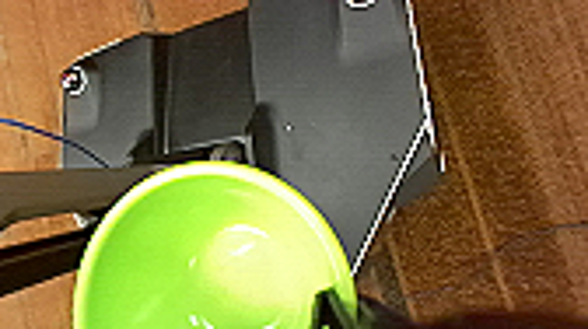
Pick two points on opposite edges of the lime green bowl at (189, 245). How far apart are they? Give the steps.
Real size ≈ 11.7 cm
Edges: (89, 245), (341, 245)
Size in the image = 341 − 89 = 252 px
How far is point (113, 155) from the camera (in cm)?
56.3
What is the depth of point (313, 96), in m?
0.444
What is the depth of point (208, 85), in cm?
52.9
